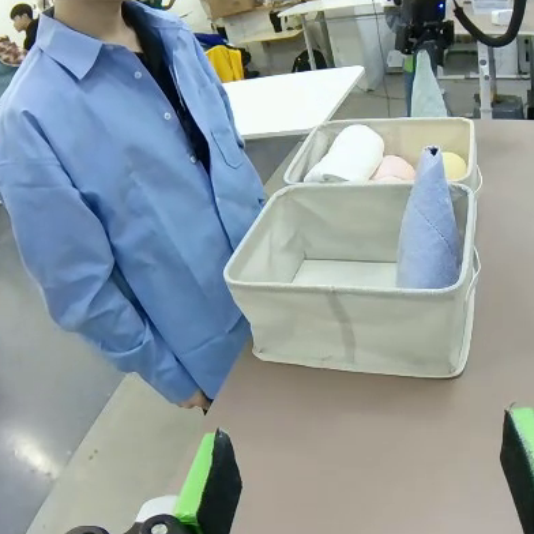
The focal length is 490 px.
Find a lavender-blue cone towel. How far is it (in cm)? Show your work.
Location: (429, 221)
Opposite edges: (403, 217), (455, 217)
Span in pixels = 455 - 403 = 52 px
Actual span: about 6.4 cm
Depth = focal length * actual span / span in pixels = 490 * 6.4 / 52 = 60.3 cm
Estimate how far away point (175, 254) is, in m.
0.59
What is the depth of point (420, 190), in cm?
58.6
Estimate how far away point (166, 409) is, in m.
1.77
